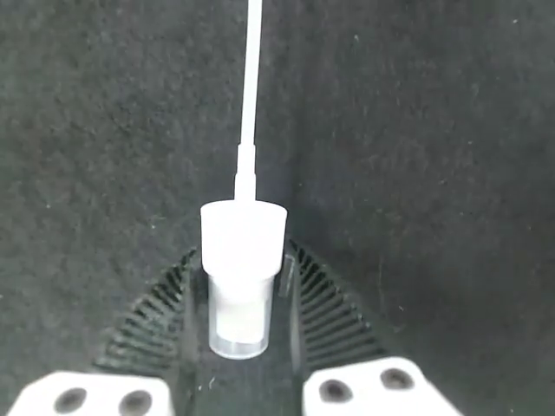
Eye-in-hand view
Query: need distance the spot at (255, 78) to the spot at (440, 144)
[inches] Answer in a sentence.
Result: They're about 2.6 inches apart.
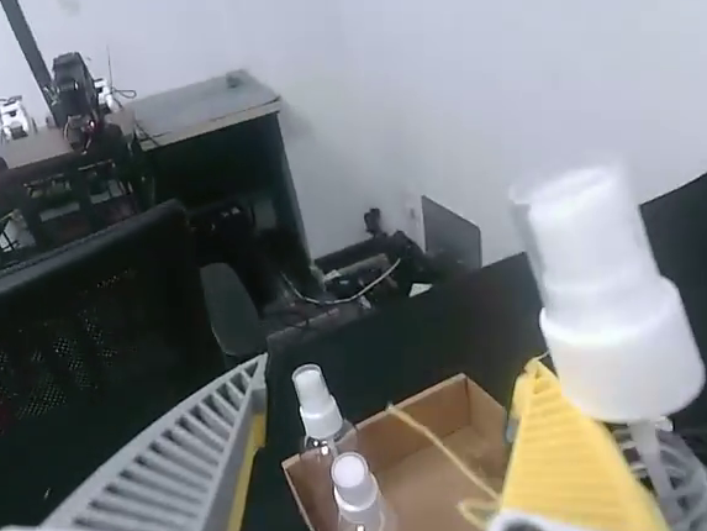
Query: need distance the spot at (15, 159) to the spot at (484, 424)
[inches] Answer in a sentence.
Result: They're about 57.6 inches apart.
